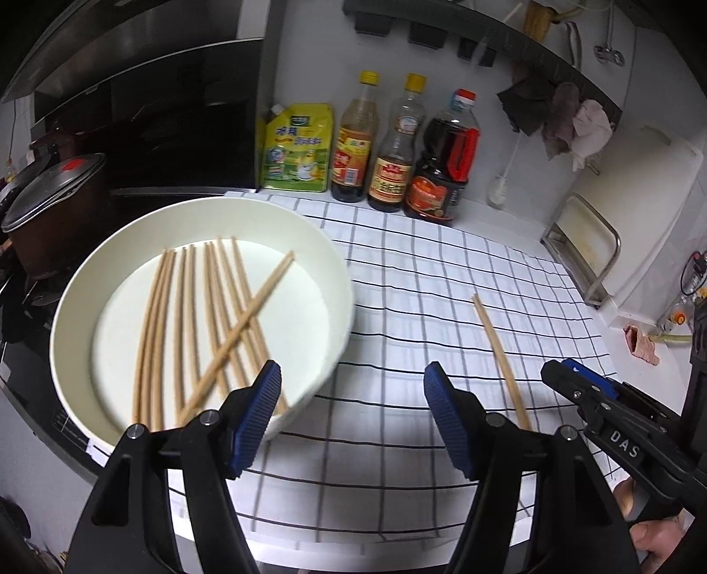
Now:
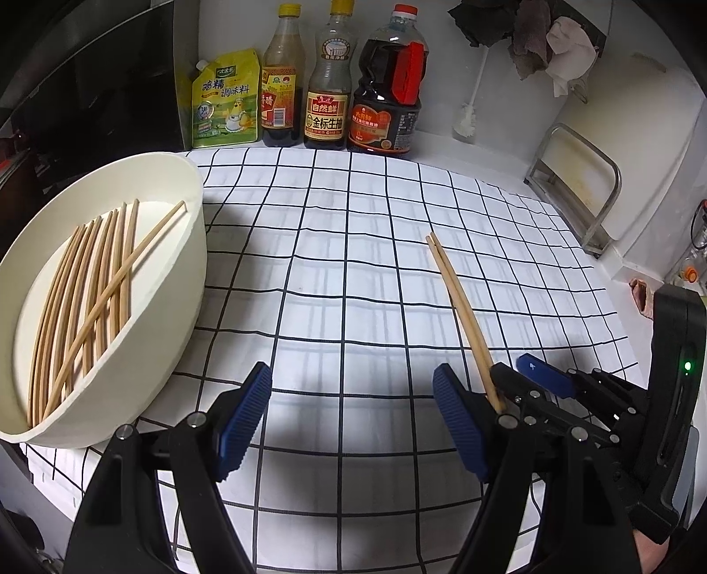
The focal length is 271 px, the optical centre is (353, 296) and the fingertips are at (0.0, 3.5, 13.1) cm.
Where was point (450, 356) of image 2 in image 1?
[492, 384]
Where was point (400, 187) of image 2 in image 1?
[451, 253]
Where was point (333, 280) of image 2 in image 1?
[417, 329]
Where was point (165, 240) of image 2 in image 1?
[281, 286]
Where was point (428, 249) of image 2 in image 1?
[474, 307]
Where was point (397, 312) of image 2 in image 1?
[459, 354]
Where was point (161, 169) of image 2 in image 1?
[266, 216]
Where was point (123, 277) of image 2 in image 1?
[252, 315]
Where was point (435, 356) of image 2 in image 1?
[483, 384]
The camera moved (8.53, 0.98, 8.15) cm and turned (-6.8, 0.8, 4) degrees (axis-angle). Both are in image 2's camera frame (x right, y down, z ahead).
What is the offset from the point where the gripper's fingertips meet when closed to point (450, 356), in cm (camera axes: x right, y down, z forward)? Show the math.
In image 1: (492, 384)
Lens distortion: too large to triangulate
Estimated depth ≈ 19.5 cm
Right of the camera ≈ 7.4 cm
Down from the camera ≈ 4.6 cm
Offset = (right, down, depth) − fingertips = (7.4, 4.6, 19.5) − (0.0, 3.5, 13.1) = (7.4, 1.1, 6.4) cm
Between the fingers? no
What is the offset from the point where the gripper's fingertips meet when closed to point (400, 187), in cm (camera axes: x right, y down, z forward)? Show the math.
In image 1: (451, 253)
Lens distortion: too large to triangulate
Estimated depth ≈ 32.4 cm
Right of the camera ≈ 6.0 cm
Down from the camera ≈ -13.9 cm
Offset = (right, down, depth) − fingertips = (6.0, -13.9, 32.4) − (0.0, 3.5, 13.1) = (6.0, -17.4, 19.3) cm
Between the fingers? no
